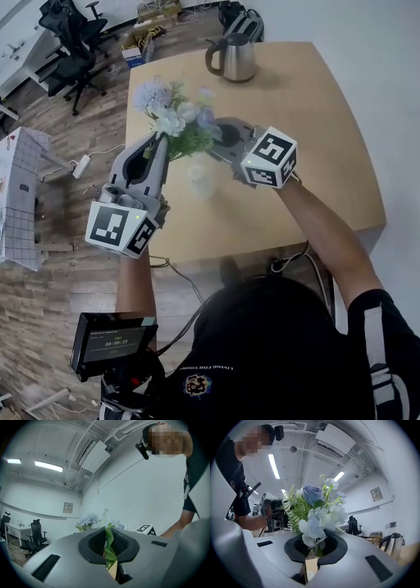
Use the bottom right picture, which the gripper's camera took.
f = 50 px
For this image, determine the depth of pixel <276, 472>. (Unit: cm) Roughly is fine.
149 cm.
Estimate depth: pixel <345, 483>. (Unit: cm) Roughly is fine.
255 cm.
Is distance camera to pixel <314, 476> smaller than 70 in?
No.
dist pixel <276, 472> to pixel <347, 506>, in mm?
4028 mm.
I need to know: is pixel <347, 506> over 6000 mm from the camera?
No.
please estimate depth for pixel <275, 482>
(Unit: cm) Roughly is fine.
290 cm.
